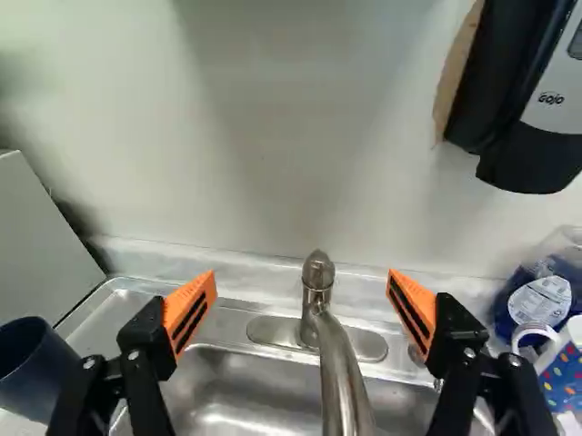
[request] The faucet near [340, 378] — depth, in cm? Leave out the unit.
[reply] 17.4
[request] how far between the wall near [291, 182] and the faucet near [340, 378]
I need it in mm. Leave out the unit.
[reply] 269
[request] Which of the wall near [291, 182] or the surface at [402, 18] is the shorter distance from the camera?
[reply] surface at [402, 18]
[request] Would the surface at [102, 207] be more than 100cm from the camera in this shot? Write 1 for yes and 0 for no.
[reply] 0
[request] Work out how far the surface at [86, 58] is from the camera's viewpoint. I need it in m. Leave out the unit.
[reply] 0.295
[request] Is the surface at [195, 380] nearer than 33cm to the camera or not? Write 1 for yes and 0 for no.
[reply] 0
